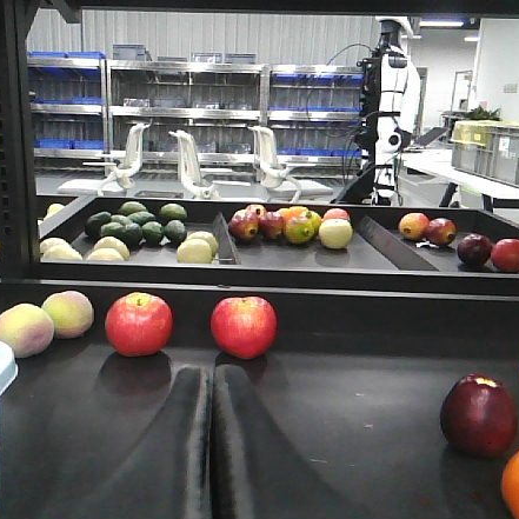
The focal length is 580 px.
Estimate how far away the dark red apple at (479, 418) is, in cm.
61.0
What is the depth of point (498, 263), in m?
1.278
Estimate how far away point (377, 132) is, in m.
2.350
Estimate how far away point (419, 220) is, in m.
1.545
